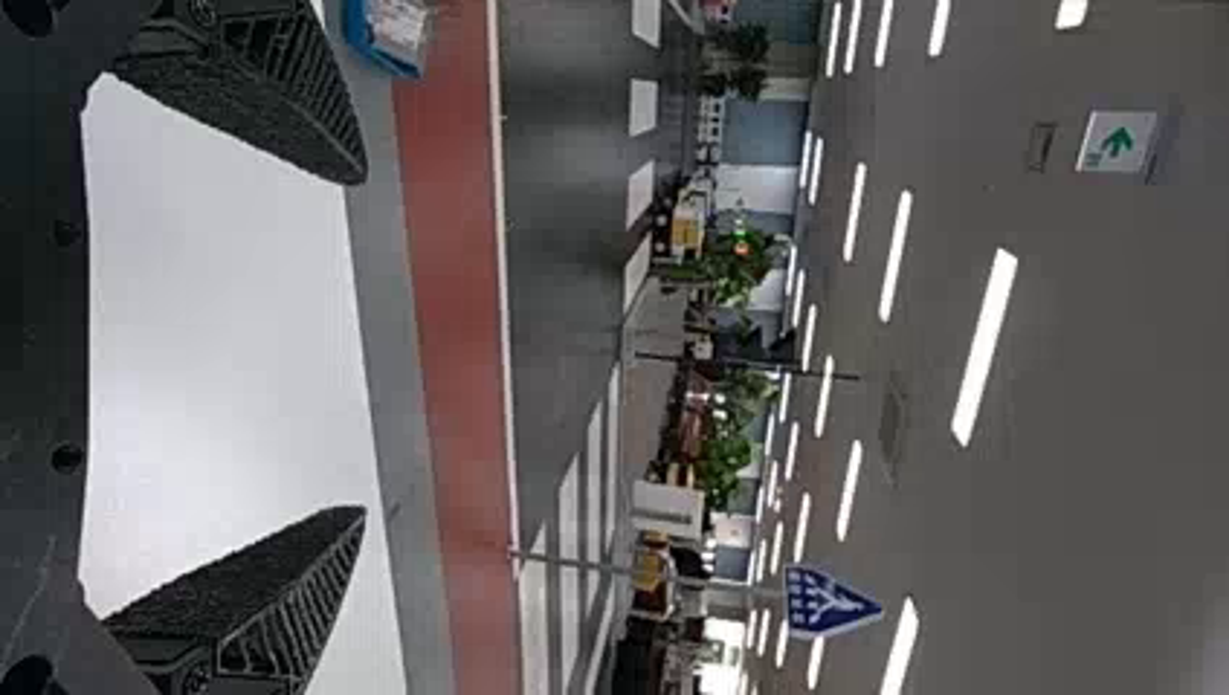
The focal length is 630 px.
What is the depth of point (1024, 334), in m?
3.421
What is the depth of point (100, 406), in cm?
28.6
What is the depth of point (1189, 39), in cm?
235.1
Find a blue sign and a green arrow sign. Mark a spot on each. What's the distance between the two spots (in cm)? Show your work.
Blue sign: pixel (830, 609), depth ≈ 314.8 cm
Green arrow sign: pixel (1120, 143), depth ≈ 243.1 cm
Offset in the image plane ≈ 230.7 cm
Depth offset = 314.8 − 243.1 = 71.7 cm
Total distance = √(offset in the image plane² + depth offset²) = √(230.7² + 71.7²) = 241.6 cm
